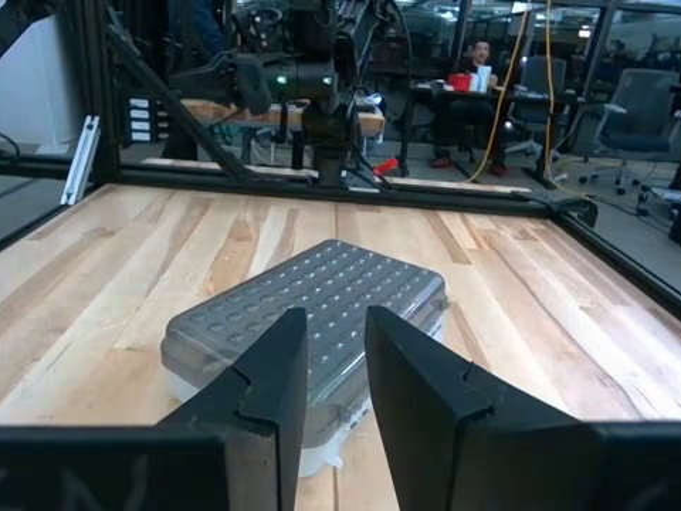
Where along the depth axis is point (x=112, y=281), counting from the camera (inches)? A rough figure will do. 18 in.
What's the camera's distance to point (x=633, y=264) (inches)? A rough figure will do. 23 in.
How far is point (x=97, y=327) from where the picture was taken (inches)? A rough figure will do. 15 in.
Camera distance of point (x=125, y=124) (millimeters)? 721 mm.
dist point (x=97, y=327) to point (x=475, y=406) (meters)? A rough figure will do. 0.40 m.
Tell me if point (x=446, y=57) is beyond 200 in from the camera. No.
